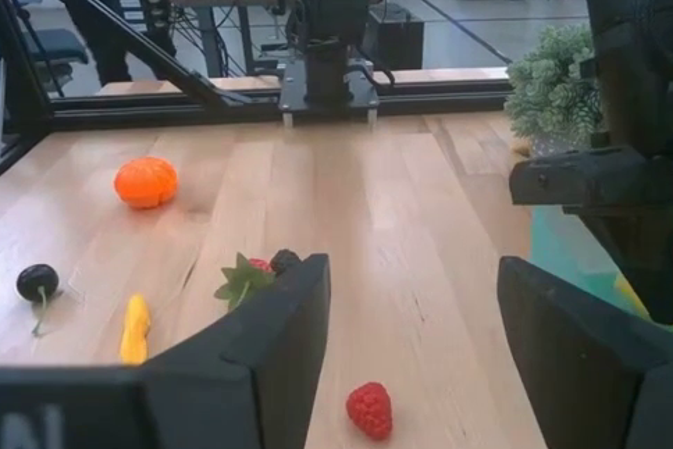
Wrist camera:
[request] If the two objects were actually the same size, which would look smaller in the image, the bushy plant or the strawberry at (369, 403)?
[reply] The bushy plant.
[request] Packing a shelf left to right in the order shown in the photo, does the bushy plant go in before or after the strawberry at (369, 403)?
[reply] After.
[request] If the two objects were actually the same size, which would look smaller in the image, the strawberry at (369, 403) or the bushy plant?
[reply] The bushy plant.
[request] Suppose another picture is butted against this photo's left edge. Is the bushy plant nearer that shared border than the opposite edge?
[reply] No.
